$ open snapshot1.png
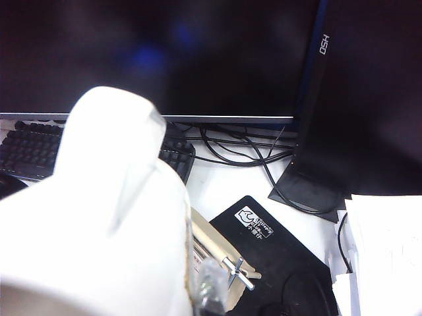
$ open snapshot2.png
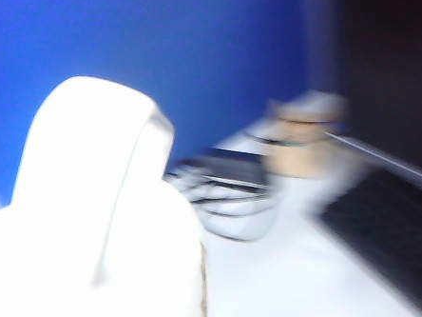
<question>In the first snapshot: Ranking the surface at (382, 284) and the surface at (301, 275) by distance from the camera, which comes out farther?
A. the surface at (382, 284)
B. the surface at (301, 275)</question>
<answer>B. the surface at (301, 275)</answer>
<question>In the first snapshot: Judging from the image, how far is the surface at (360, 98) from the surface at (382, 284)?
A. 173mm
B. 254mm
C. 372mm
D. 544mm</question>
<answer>B. 254mm</answer>
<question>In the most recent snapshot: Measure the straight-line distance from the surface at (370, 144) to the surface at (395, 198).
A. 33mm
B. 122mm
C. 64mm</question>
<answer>B. 122mm</answer>
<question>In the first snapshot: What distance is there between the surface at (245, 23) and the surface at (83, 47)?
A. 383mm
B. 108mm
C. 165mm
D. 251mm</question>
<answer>D. 251mm</answer>
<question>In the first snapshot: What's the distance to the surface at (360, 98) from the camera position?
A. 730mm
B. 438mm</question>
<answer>B. 438mm</answer>
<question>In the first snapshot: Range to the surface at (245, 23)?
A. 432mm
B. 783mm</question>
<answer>A. 432mm</answer>
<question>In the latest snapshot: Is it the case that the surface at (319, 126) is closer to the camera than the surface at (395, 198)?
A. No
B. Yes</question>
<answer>A. No</answer>
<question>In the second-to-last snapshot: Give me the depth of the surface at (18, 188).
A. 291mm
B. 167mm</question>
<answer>A. 291mm</answer>
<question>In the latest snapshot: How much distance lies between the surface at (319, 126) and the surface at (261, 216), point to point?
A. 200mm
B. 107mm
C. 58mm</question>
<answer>A. 200mm</answer>
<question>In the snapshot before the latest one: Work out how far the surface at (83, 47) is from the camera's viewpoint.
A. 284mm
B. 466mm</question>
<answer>B. 466mm</answer>
